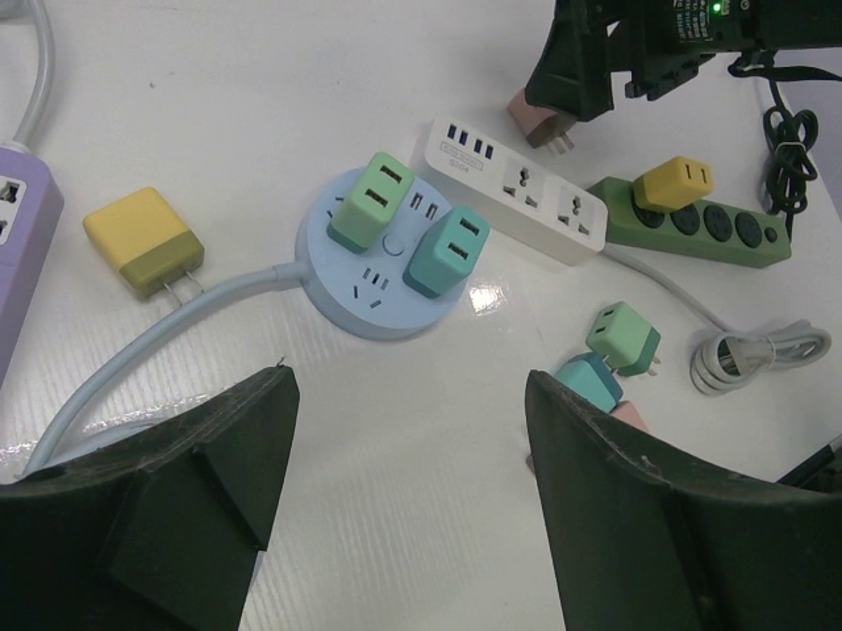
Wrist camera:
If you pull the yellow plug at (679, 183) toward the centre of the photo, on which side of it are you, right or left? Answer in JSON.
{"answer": "left"}
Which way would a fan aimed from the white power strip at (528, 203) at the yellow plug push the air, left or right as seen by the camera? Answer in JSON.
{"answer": "right"}
